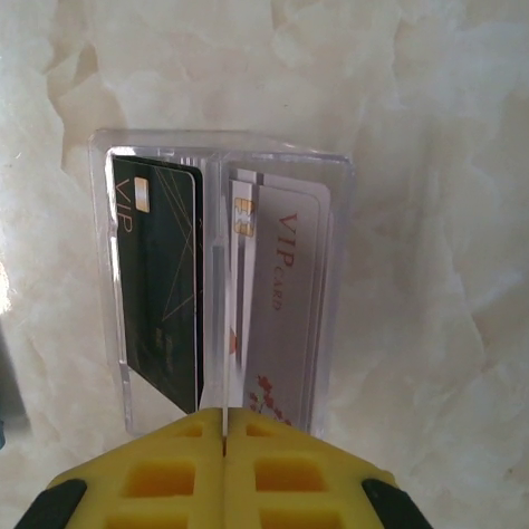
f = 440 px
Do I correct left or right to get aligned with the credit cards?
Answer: left
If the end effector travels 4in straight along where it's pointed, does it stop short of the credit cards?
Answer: no
